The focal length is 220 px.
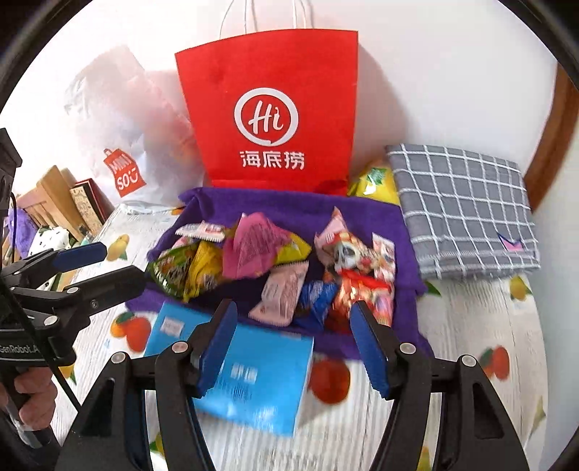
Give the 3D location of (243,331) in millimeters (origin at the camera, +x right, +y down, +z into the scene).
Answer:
(-43, 73, 178)

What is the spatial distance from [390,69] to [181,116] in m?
0.356

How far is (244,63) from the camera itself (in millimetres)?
190

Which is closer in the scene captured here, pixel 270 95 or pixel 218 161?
pixel 270 95

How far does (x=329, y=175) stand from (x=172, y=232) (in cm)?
24.4

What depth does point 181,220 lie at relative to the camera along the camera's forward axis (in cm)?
31.0

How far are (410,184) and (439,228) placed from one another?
78 mm

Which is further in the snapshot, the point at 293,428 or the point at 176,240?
the point at 176,240

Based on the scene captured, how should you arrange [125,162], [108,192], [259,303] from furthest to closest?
[108,192], [125,162], [259,303]

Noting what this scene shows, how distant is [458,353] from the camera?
19.3cm

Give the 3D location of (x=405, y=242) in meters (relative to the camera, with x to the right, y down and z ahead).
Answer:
(0.145, -0.005, 0.265)

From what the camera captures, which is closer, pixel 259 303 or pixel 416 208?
pixel 259 303

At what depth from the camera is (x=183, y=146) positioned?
0.314m

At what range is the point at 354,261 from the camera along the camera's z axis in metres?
0.229

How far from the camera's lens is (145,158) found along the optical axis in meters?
0.272

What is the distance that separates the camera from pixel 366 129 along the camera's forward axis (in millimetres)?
336

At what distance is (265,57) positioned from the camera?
0.182 m

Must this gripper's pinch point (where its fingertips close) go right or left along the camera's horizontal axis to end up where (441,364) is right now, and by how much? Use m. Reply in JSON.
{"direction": "right", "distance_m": 0.058}

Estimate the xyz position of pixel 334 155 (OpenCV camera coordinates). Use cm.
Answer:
(5.4, -12.1, 27.9)

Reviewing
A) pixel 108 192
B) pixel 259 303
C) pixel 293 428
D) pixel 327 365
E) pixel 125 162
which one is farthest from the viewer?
pixel 108 192

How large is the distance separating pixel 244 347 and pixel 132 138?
1.063 ft

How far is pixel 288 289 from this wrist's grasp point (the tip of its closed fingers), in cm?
10.3

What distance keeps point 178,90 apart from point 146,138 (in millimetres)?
127

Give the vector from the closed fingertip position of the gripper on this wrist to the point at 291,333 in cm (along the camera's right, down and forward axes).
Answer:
(-0.3, 3.9, 5.5)

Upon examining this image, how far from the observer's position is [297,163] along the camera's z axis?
29.6 cm

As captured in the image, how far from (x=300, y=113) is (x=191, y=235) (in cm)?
20.1

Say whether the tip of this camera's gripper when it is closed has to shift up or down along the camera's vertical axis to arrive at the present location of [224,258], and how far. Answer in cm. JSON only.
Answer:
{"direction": "up", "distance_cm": 2.4}
